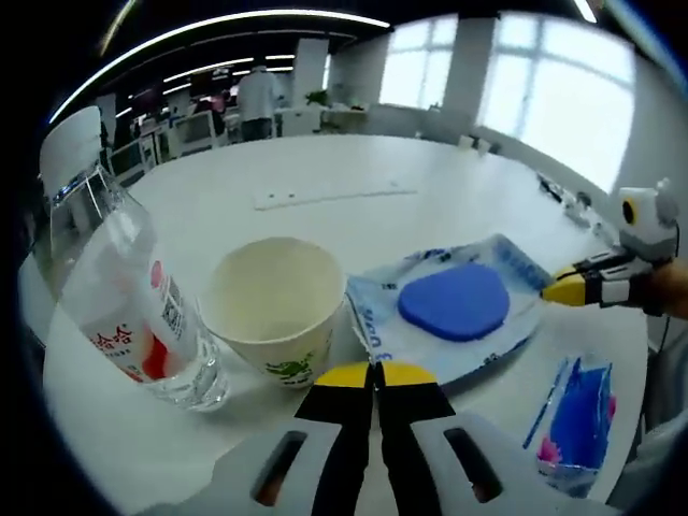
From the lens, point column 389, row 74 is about 315 centimeters away.
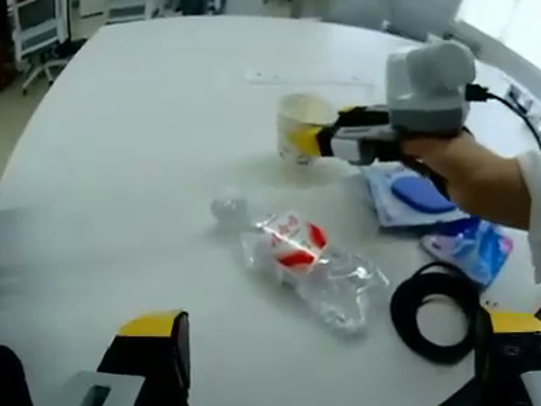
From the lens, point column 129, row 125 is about 40 centimeters away.
